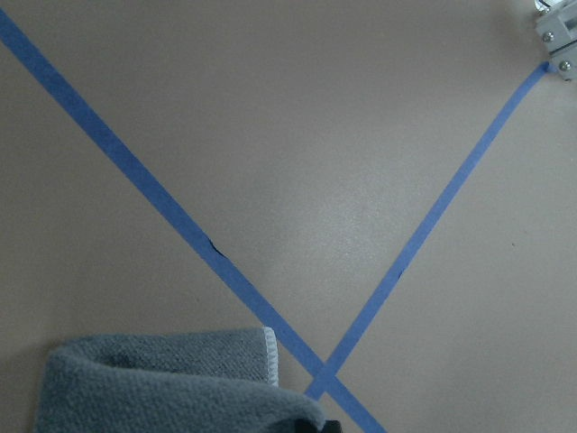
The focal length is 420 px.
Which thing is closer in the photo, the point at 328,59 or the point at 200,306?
the point at 200,306

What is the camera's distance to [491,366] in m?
0.305

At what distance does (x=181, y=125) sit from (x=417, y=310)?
0.624 feet

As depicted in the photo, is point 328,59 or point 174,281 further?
point 328,59

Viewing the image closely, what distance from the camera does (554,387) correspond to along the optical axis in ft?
1.093

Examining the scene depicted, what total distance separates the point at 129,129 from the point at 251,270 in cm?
9.6

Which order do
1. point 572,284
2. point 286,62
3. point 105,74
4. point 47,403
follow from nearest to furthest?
1. point 47,403
2. point 105,74
3. point 286,62
4. point 572,284

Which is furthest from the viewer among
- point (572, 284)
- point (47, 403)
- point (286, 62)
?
point (572, 284)

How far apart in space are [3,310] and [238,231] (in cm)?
11.2

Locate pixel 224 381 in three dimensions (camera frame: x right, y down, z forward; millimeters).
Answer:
(-27, 70, 180)

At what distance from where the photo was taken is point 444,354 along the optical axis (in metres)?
0.285

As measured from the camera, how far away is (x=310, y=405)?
17.5cm

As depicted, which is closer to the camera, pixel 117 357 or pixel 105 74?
pixel 117 357

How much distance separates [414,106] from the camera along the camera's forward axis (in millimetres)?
307

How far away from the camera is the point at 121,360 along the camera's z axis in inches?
7.43

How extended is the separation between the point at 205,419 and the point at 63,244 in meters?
0.100

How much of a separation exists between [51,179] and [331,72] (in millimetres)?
179

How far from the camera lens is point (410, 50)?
314 millimetres

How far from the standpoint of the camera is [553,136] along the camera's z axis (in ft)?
1.261

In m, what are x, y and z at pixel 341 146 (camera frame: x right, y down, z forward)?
(0.034, -0.046, 0.271)

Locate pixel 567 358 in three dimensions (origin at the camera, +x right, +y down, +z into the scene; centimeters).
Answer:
(23.2, 11.7, 34.7)

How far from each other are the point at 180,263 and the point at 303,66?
0.480 feet

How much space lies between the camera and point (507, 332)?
1.042ft
